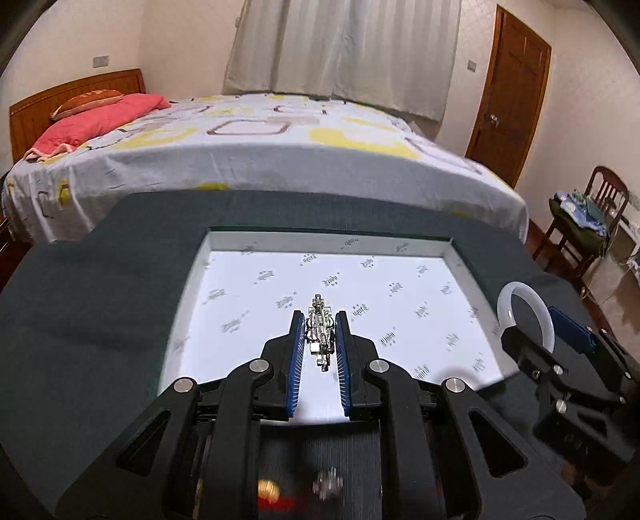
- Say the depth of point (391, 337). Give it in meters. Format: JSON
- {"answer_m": 0.226}
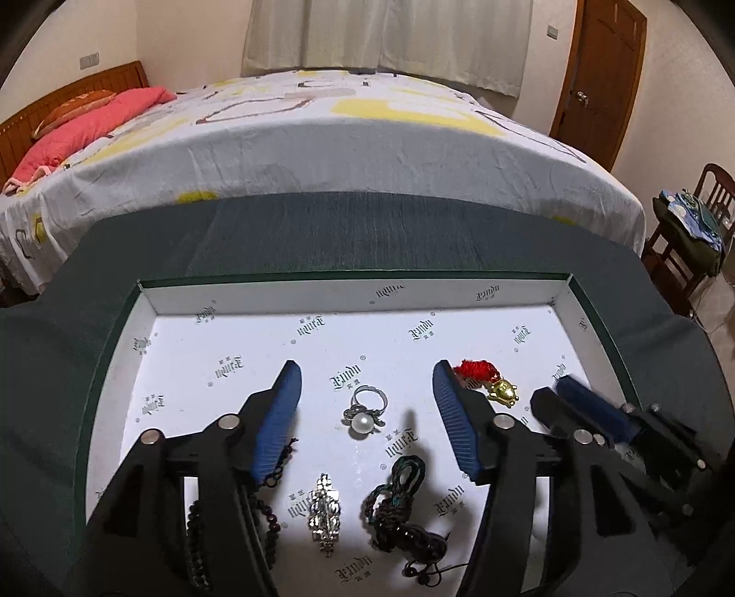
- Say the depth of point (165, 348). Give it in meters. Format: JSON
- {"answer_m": 0.154}
